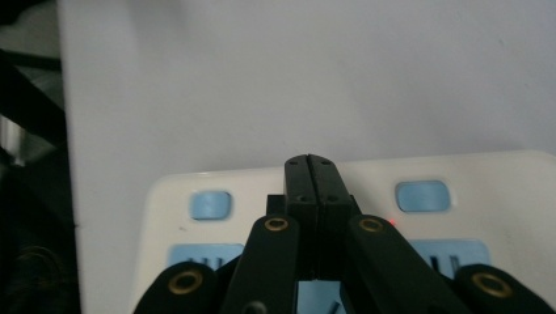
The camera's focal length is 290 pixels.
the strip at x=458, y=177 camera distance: 104 mm.
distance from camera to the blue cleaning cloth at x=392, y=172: Not in view.
